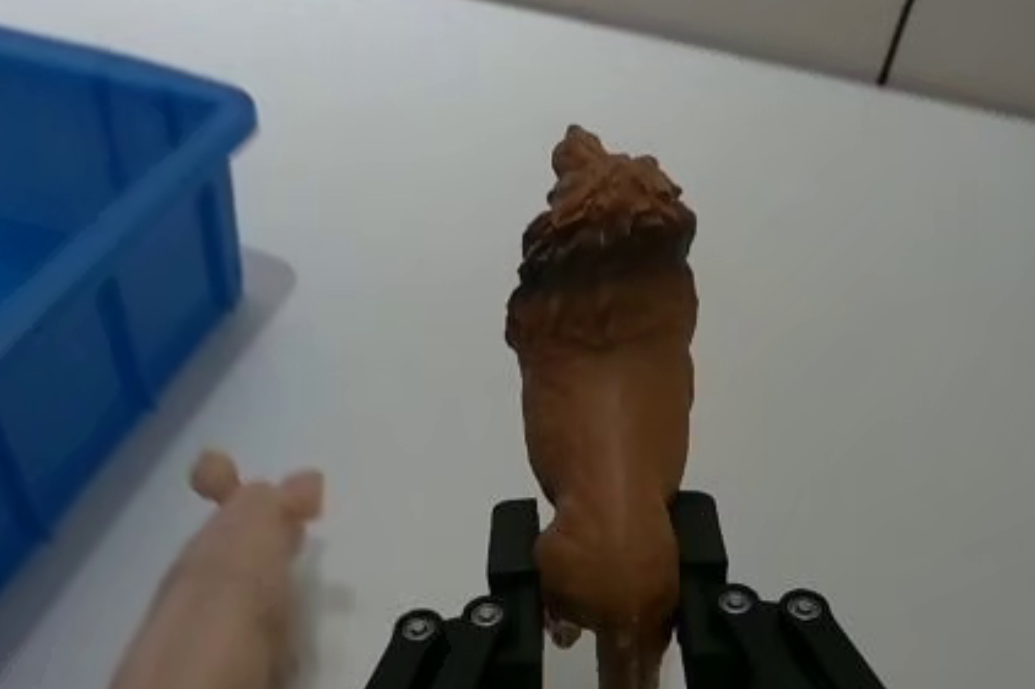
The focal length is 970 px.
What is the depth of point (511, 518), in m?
0.166
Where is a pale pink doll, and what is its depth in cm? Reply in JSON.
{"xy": [192, 675], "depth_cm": 18.0}
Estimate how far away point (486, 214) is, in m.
0.381
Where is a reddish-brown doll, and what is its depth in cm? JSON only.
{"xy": [607, 391], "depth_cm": 16.3}
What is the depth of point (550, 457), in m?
0.164
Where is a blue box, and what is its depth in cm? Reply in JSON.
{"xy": [20, 329], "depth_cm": 21.2}
